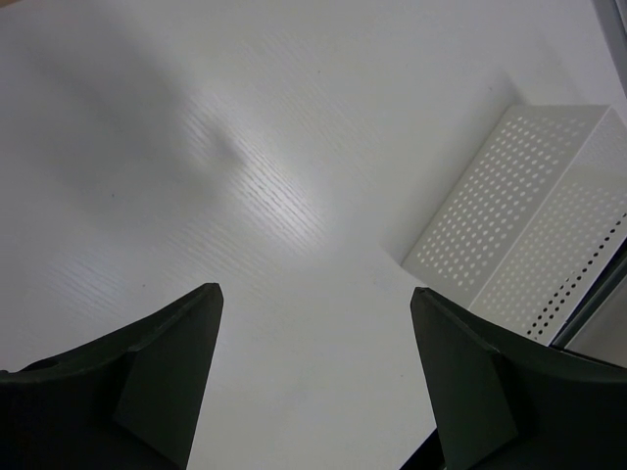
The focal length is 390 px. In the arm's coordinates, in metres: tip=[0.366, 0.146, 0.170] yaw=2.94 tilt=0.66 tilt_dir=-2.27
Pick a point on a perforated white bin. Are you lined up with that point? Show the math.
Perforated white bin: pixel (539, 269)
Going straight down, the gripper lands at: (234, 206)
Error right in the image ≈ 0.307 m
Error up in the image ≈ -0.082 m
Image right, in the arm's axes = (cos(yaw), sin(yaw)) = (cos(2.94), sin(2.94)) = (-0.980, 0.200)
Image up, in the arm's axes = (-sin(yaw), cos(yaw)) = (-0.200, -0.980)
Move = error right · image right + error up · image up = 0.307 · (-0.980, 0.200) + (-0.082) · (-0.200, -0.980) = (-0.284, 0.142) m
Goal = tip + move = (0.366, 0.146) + (-0.284, 0.142) = (0.082, 0.288) m
Length of the move = √((-0.284)² + 0.142²) = 0.318 m
Lined up (within 0.02 m)? 0.318 ≥ 0.02, so no
